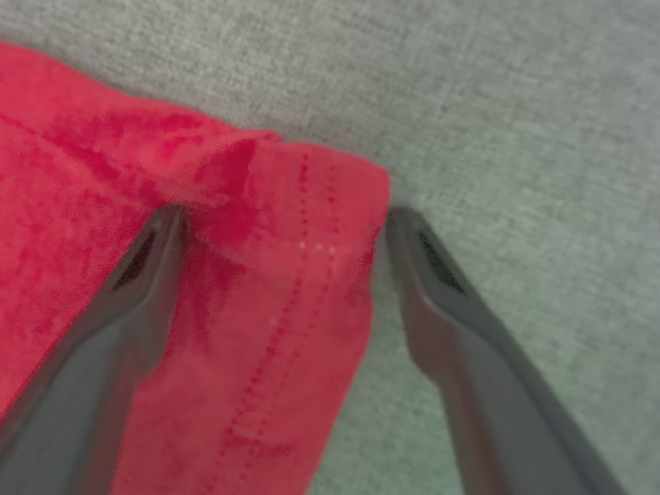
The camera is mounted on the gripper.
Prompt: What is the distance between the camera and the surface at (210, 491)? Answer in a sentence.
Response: Along the camera's viewing axis, the surface at (210, 491) is 10.5 cm out.

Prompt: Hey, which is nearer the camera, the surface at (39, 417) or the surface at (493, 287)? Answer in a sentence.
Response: Comparing the surface at (39, 417) and the surface at (493, 287), the smaller distance from the camera belongs to the surface at (39, 417).

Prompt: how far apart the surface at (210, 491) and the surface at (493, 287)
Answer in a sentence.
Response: A straight line from the surface at (210, 491) to the surface at (493, 287) would be 6.9 cm long.

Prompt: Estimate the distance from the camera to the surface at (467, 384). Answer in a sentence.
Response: The picture puts the surface at (467, 384) at a depth of 7.4 cm.

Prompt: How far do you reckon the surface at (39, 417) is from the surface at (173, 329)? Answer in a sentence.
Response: The real-world distance between the surface at (39, 417) and the surface at (173, 329) is approximately 3.6 cm.

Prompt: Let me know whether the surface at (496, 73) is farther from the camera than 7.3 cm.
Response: yes

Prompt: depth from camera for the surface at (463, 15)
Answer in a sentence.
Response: Looking through the camera, the surface at (463, 15) is about 9.1 cm away.

